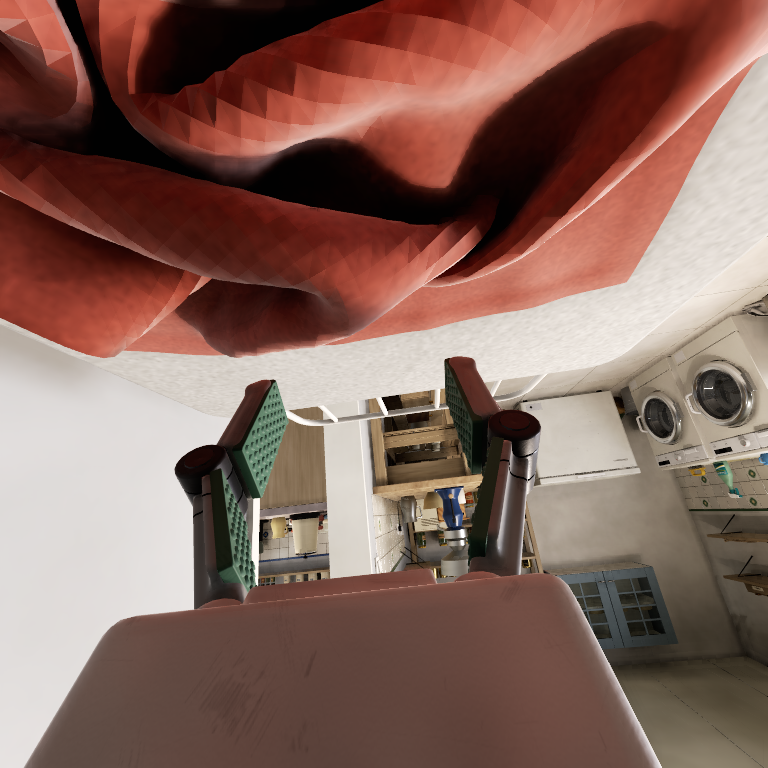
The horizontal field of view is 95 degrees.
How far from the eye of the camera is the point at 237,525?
0.323ft

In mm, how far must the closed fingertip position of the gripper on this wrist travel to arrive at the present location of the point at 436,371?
133

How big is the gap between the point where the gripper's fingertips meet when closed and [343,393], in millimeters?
149

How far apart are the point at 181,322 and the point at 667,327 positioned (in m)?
2.957

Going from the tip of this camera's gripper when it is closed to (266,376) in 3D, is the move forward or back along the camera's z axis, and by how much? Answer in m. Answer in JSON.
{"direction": "forward", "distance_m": 0.096}

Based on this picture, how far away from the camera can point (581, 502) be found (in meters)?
3.785

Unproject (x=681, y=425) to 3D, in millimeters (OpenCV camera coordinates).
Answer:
(2327, 325, 2732)

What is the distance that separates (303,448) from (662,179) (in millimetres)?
2066

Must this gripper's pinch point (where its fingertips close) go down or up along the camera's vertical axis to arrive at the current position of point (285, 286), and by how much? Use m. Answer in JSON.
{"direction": "up", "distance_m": 0.031}

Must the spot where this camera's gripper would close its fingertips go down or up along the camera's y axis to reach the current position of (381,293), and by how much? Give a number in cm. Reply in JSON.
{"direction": "up", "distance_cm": 3.0}

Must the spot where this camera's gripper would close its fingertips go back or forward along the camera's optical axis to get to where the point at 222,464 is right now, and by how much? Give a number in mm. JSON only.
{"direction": "back", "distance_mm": 46}

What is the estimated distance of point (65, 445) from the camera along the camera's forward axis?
0.306 meters

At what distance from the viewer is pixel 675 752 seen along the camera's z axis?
7.250ft

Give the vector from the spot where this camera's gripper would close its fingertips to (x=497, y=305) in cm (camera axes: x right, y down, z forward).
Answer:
(7.0, -4.9, 2.8)

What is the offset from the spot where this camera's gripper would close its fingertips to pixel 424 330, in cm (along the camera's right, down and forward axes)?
(3.4, -4.0, 5.7)

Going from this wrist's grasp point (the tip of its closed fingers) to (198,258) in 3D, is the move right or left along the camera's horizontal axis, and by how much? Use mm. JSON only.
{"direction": "left", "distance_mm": 30}

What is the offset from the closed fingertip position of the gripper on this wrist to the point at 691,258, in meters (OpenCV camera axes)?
(0.163, -0.070, 0.016)

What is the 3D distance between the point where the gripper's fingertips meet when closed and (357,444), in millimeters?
1575

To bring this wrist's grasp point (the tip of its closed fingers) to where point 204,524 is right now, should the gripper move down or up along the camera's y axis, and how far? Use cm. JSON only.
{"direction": "down", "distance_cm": 2.9}

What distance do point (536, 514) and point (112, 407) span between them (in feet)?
13.752
